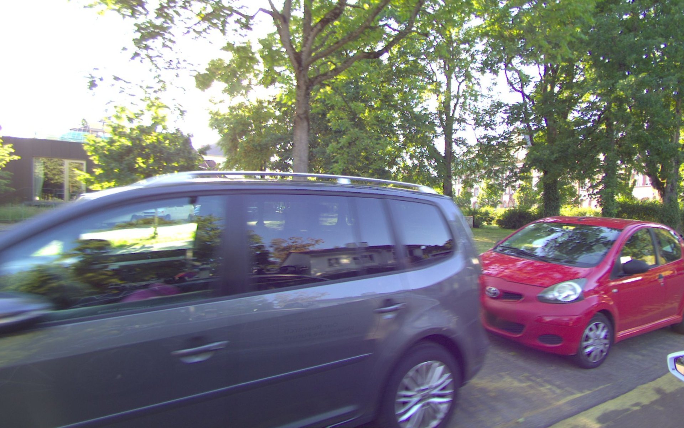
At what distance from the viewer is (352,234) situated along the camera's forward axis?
2.11 meters

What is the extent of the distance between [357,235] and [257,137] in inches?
875

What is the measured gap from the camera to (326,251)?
237 centimetres

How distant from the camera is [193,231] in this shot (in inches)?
113

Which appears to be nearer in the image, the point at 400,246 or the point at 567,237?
the point at 400,246

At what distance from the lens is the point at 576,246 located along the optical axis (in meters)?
5.06

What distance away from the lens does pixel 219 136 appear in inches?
945

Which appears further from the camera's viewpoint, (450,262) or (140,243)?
(450,262)

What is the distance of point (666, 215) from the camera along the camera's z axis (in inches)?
992

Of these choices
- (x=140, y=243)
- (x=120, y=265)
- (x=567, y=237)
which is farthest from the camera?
(x=567, y=237)

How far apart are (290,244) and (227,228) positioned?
3.87ft

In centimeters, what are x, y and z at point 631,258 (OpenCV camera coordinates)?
(305, 42, 372)

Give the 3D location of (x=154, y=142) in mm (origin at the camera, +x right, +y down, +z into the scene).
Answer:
(-8289, -3090, 15290)

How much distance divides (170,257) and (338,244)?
155 cm

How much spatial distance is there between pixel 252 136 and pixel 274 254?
21.3 meters

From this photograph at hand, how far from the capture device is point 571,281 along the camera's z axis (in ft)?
11.8

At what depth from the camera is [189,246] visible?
2.77m

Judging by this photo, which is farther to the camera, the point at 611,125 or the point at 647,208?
the point at 647,208

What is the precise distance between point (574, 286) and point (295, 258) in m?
2.82

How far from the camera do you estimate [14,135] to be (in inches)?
982

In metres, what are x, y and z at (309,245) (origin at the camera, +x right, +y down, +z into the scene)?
(-0.24, 0.19, 2.39)

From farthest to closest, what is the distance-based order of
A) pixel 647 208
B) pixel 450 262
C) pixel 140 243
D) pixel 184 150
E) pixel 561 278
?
pixel 647 208 → pixel 184 150 → pixel 561 278 → pixel 450 262 → pixel 140 243

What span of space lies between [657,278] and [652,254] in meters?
0.30
